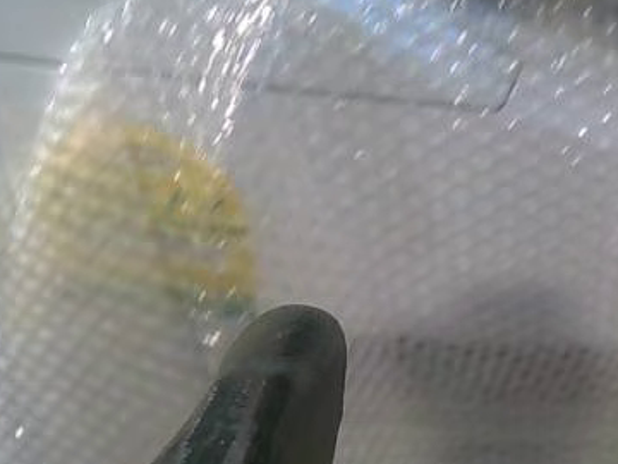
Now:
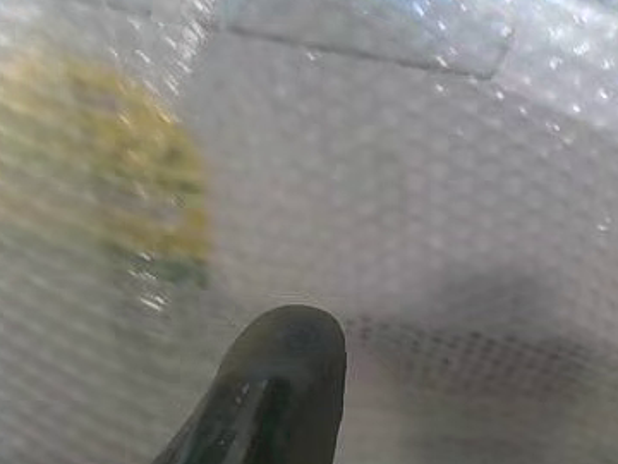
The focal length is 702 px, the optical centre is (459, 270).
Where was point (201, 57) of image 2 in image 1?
[241, 114]
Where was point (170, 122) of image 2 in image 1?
[217, 175]
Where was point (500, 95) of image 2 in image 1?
[512, 124]
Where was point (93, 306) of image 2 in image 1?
[156, 345]
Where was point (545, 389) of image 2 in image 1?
[573, 393]
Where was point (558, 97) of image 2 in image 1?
[565, 121]
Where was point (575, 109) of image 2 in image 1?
[582, 131]
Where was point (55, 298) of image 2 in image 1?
[122, 340]
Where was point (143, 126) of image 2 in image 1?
[192, 180]
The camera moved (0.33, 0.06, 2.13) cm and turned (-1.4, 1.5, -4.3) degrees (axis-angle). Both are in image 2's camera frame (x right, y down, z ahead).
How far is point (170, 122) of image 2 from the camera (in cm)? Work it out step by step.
Same point in image 1: (217, 175)
Lens distortion: small
With the camera's turn undone = (217, 175) rotated by (1.4, -1.5, 4.3) degrees = (204, 138)
Shift in x = 204 - 170 = 34 px
Pixels from centre = 204 - 459 = -255 px
Depth = (focal length * move right - pixels from centre * move ahead) / shift = (702 * 0.33 - (-255) * 2.13) / 34 = (231.66 - (-543.15)) / 34 = 774.81 / 34 = 22.8 cm
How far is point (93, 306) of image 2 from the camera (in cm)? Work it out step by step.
Same point in image 1: (156, 345)
Lens distortion: small
With the camera's turn undone = (156, 345) rotated by (1.4, -1.5, 4.3) degrees = (130, 305)
Shift in x = 130 - 93 = 37 px
Pixels from centre = 130 - 459 = -329 px
Depth = (focal length * move right - pixels from centre * move ahead) / shift = (702 * 0.33 - (-329) * 2.13) / 37 = (231.66 - (-700.77)) / 37 = 932.43 / 37 = 25.2 cm
